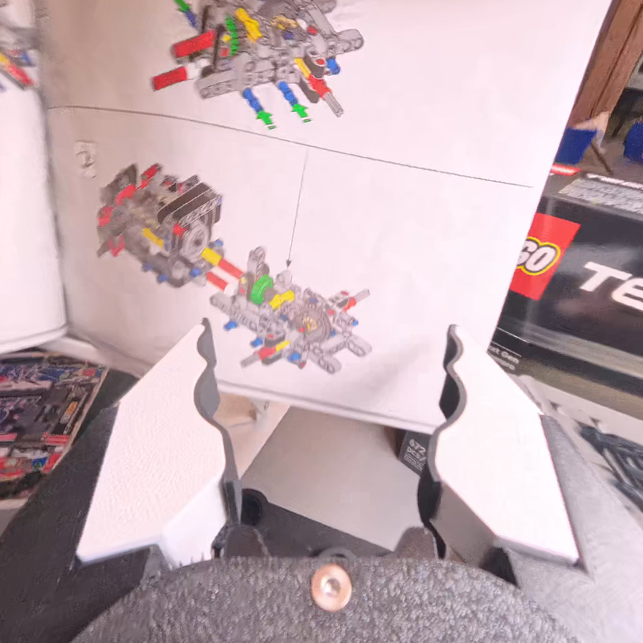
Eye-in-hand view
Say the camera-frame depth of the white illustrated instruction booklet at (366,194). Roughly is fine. Its depth is about 16 cm.
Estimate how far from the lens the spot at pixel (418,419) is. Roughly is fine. It's roughly 17 cm from the lens.
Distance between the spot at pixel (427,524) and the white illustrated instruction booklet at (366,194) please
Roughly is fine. Close to 13 cm.
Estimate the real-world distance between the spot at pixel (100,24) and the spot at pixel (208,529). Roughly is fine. About 22 cm apart.
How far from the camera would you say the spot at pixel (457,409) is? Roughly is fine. Roughly 9 cm.
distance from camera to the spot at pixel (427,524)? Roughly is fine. 7 cm from the camera.
